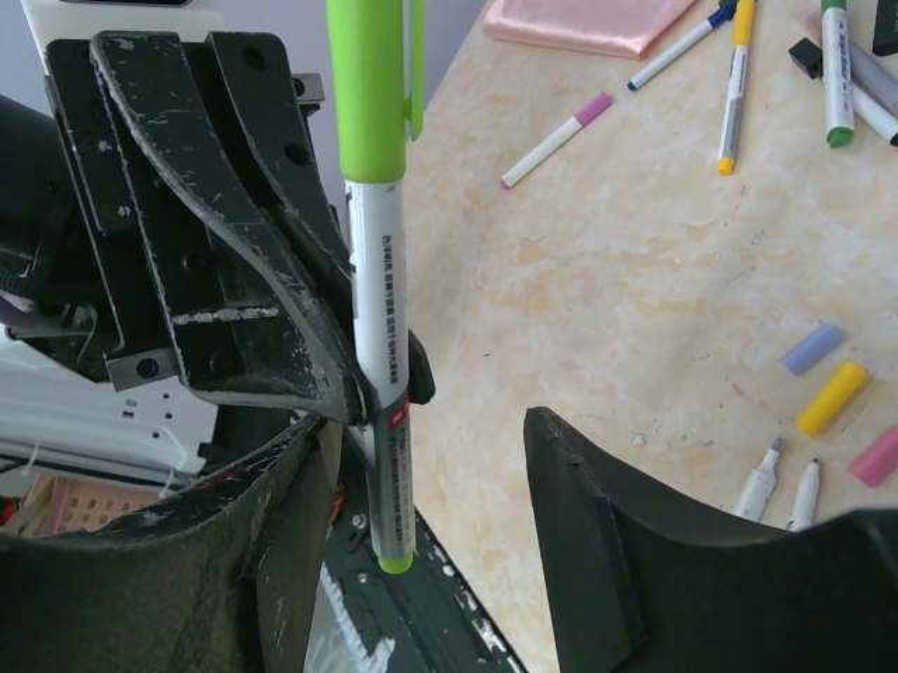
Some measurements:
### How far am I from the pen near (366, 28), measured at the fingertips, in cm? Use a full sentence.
The straight-line distance between the gripper tips and the pen near (366, 28) is 9.7 cm.

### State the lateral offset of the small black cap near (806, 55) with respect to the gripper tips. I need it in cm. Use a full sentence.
Measured left/right from the fingertips, the small black cap near (806, 55) sits 23.0 cm to the right.

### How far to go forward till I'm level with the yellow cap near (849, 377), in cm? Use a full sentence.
In the gripper's forward direction, the gap from the tips to the yellow cap near (849, 377) measures 7.8 cm.

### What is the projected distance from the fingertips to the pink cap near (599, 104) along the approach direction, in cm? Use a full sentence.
Ignoring sideways offset, the pink cap near (599, 104) is ahead of the fingertips along the gripper's axis by 37.9 cm.

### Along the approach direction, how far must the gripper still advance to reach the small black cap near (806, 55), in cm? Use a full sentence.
The forward offset of the small black cap near (806, 55) from the gripper's fingertips along the tool axis is 27.7 cm.

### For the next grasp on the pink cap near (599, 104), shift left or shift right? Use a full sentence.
Horizontally, the pink cap near (599, 104) is offset from the gripper to the right.

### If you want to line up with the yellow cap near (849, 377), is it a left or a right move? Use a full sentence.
The yellow cap near (849, 377) is positioned to the gripper's right.

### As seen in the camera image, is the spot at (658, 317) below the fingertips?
No.

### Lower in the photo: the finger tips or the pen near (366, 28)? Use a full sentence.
In the photo, the finger tips appear lower than the pen near (366, 28).

